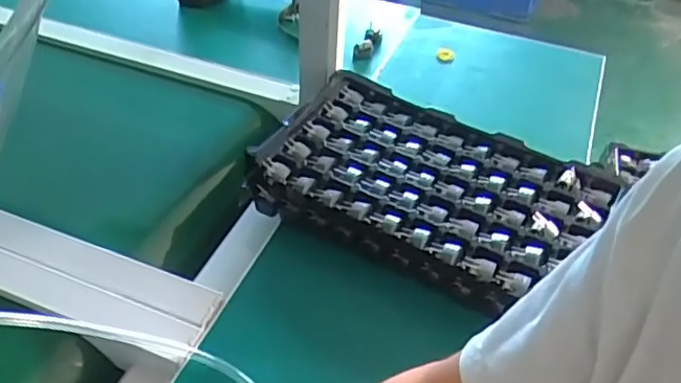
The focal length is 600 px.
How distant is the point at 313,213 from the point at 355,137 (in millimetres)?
111

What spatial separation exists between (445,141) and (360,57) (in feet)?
0.930

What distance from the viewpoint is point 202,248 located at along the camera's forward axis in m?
0.718

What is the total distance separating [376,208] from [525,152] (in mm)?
185

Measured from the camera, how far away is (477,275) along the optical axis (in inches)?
21.51

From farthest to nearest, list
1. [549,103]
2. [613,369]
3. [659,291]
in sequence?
[549,103]
[613,369]
[659,291]

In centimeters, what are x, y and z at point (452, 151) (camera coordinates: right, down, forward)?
(12.2, -4.4, 66.4)

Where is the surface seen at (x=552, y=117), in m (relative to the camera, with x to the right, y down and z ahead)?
(0.401, -0.140, 1.144)

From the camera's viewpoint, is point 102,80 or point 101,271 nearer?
point 101,271

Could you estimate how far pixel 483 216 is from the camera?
59.1cm

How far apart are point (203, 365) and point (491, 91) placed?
68.6 centimetres

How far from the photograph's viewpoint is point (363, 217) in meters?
0.590

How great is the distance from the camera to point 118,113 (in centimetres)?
93.7

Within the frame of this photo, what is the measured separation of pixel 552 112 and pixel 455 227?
0.650m

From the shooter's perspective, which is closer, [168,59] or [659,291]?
[659,291]

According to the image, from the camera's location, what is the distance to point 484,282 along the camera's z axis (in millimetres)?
545

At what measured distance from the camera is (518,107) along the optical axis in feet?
3.545

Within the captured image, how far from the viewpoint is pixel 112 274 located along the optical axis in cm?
58.6

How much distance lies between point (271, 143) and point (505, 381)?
391mm

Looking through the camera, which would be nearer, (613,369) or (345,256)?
(613,369)

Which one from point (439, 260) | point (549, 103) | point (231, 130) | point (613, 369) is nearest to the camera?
point (613, 369)

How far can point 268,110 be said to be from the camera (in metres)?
0.820

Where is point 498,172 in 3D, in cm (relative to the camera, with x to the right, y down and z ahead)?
(16.8, -2.1, 64.4)
